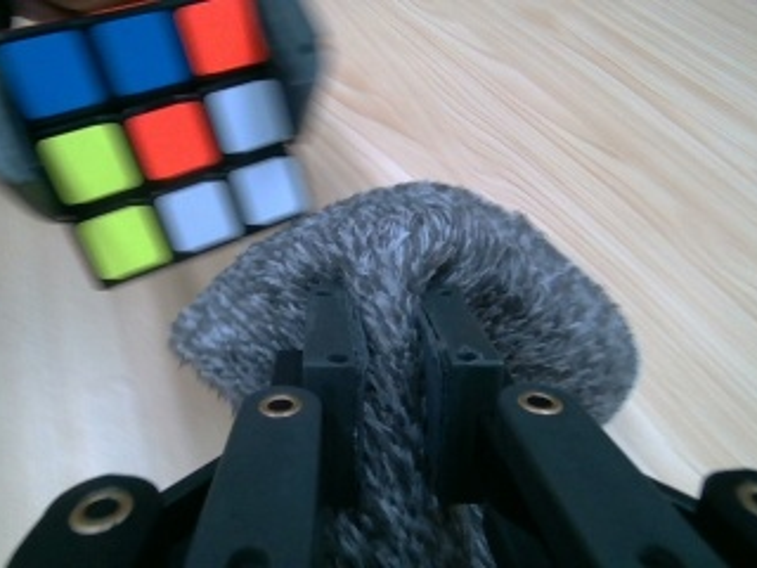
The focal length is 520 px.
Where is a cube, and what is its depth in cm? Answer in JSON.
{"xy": [197, 214], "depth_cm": 12.5}
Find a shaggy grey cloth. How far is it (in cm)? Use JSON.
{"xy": [410, 237], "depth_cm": 9.3}
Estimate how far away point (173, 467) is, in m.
0.176
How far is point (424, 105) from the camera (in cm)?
30.8
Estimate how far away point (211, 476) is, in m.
0.068
